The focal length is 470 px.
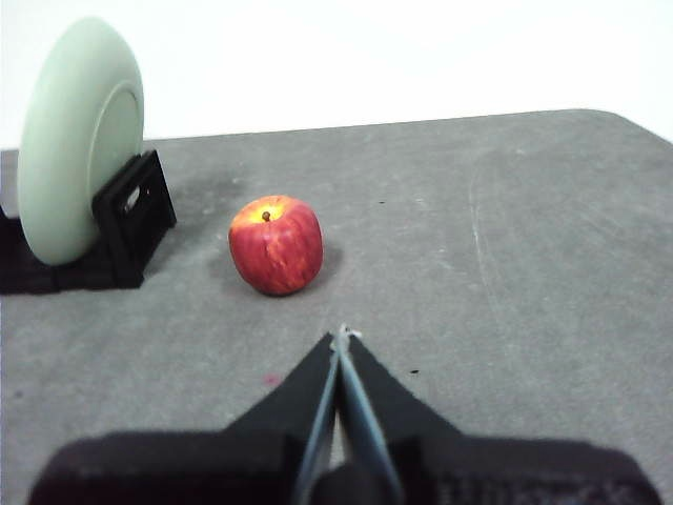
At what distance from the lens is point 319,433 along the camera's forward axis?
0.088 meters

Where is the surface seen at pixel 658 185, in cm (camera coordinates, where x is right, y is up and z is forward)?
(32.3, 6.7, 49.1)

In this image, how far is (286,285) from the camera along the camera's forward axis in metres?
0.352

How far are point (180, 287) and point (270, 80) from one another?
423 millimetres

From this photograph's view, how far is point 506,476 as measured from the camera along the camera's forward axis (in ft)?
0.175

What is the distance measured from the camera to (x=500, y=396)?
10.73 inches

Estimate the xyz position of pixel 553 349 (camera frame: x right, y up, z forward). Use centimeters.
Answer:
(13.2, -6.3, 30.1)

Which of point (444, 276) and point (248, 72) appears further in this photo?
point (248, 72)

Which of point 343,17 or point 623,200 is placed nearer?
point 623,200

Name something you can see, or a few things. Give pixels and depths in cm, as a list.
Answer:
- pale green plate [79,137]: 32.2 cm

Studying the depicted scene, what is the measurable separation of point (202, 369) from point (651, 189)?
0.463 meters

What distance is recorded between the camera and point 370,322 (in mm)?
336

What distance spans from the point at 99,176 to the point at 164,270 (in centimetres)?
9.4

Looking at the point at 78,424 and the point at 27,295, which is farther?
the point at 27,295

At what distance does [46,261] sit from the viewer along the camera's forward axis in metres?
0.361

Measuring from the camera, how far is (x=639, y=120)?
29.40 inches

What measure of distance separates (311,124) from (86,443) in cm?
71.7

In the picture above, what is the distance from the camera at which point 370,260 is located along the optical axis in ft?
1.335
